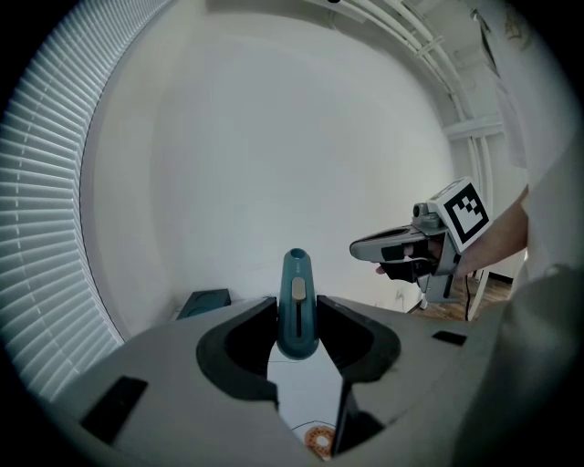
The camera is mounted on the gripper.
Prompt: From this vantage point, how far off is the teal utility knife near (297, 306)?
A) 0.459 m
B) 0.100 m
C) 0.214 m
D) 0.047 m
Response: B

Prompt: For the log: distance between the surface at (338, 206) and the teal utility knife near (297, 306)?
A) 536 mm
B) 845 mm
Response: A

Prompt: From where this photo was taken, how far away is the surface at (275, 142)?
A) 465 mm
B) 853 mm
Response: A

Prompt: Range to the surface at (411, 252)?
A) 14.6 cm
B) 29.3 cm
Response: A

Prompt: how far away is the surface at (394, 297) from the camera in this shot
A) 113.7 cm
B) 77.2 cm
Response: B

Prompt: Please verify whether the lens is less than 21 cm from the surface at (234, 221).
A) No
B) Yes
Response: A

